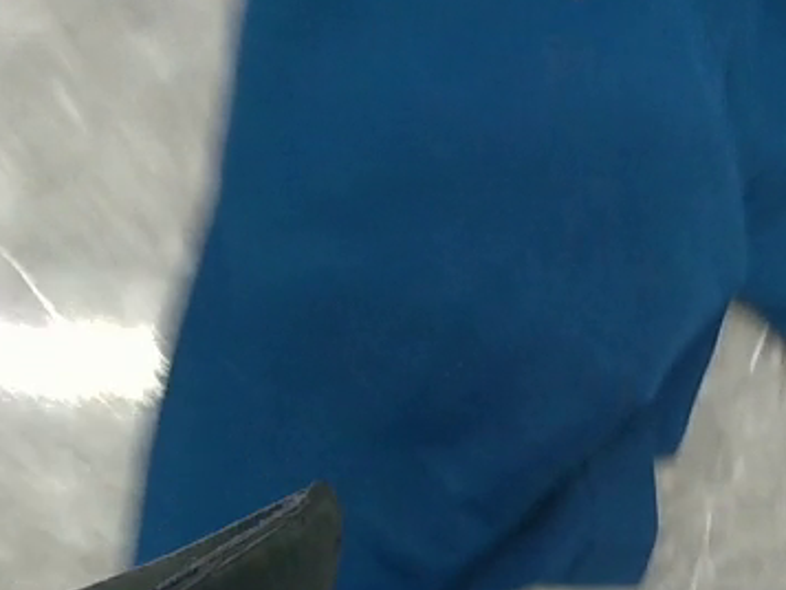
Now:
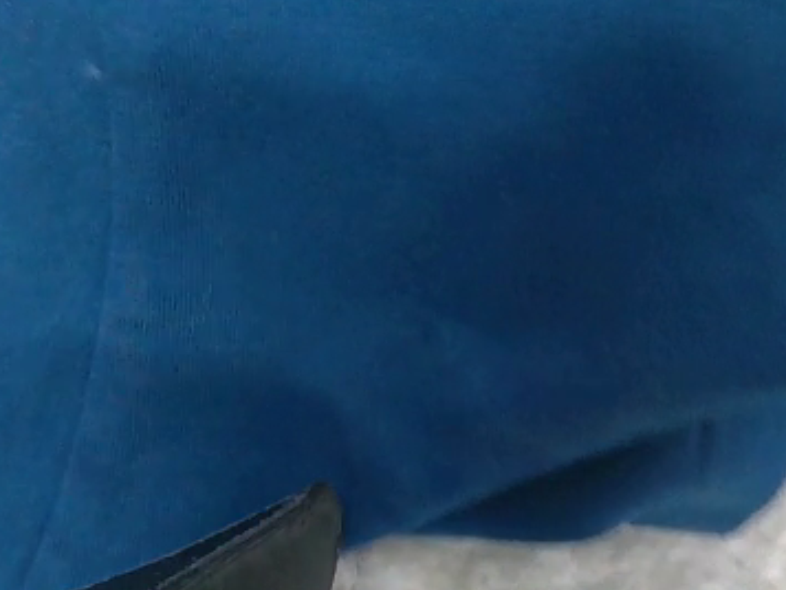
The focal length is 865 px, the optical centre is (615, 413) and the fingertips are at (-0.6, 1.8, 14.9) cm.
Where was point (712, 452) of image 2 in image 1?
[608, 523]
